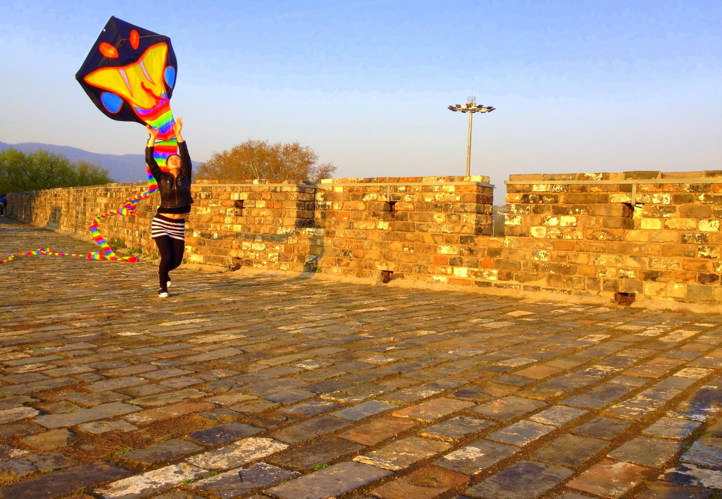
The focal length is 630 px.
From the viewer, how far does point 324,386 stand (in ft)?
13.5

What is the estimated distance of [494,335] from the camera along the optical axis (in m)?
6.00

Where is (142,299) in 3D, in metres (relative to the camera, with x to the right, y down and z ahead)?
(-2.83, 0.64, 8.17)

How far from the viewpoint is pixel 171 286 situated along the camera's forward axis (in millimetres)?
9695

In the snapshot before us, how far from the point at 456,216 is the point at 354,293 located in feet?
6.65

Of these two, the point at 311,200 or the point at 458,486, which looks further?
the point at 311,200

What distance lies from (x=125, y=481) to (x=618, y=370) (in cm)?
346

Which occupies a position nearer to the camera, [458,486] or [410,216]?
[458,486]

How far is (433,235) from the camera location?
10055 millimetres

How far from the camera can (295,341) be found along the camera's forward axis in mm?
5523

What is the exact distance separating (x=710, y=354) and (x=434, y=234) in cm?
530

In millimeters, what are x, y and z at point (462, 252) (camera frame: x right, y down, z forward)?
(1563, 44, 9773)

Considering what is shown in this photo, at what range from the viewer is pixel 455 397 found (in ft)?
12.8

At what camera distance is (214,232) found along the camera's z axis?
12797 millimetres

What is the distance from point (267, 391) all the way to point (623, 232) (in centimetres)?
596

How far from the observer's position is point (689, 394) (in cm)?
395

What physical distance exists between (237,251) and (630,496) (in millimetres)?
10521

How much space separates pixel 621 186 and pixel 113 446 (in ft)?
23.5

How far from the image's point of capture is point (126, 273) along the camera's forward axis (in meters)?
11.5

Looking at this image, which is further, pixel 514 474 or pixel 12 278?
pixel 12 278

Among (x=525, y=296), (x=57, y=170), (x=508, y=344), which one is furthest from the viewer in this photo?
(x=57, y=170)

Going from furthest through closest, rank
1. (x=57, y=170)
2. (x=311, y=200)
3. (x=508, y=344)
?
1. (x=57, y=170)
2. (x=311, y=200)
3. (x=508, y=344)

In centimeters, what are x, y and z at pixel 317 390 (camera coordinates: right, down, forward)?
(-27, 90, 402)
